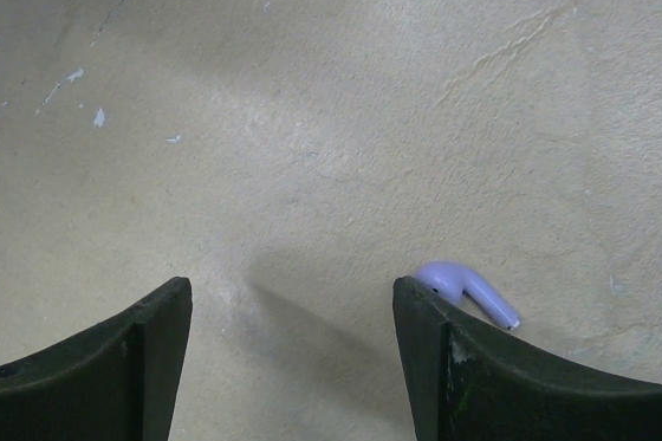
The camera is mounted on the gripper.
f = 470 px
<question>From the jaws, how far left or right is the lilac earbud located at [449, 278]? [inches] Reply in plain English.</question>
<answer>Compared with the fingertips, the lilac earbud located at [449, 278] sits off to the side by 1.9 inches right.</answer>
